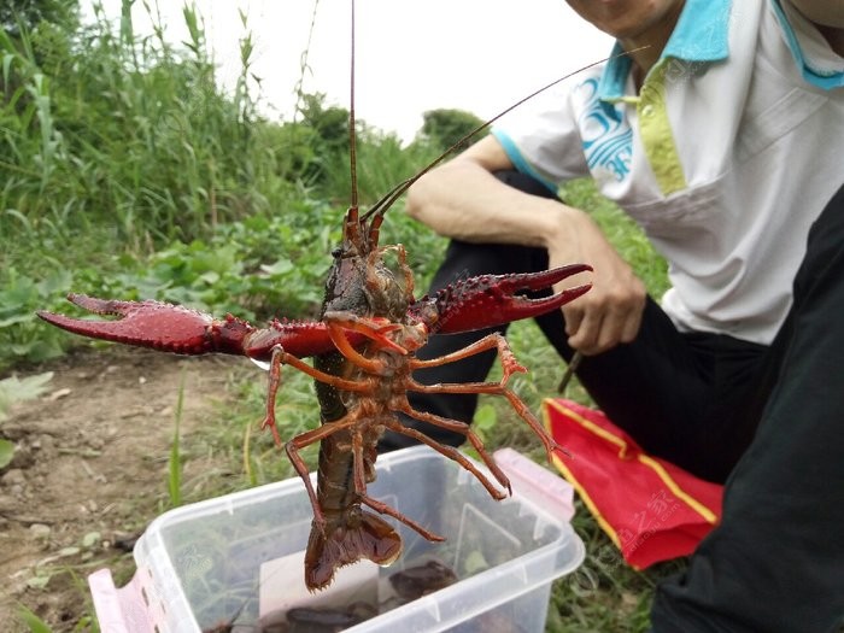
- distance camera the red cloth bag @ (632, 487)
A rough figure will do.
- 78 cm.
